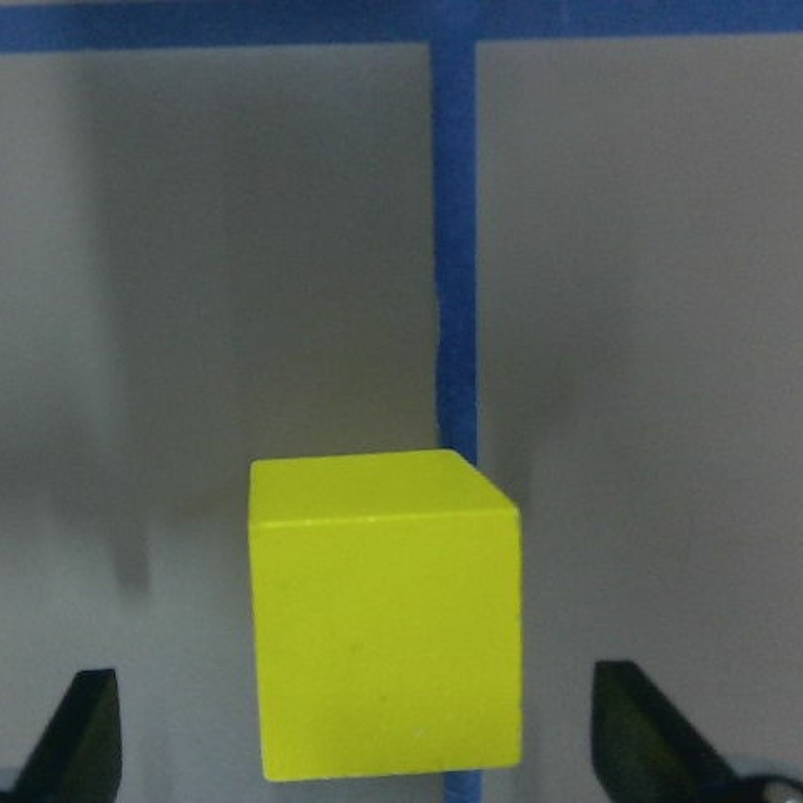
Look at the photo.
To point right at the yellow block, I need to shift one centimetre to the right and two centimetres up.
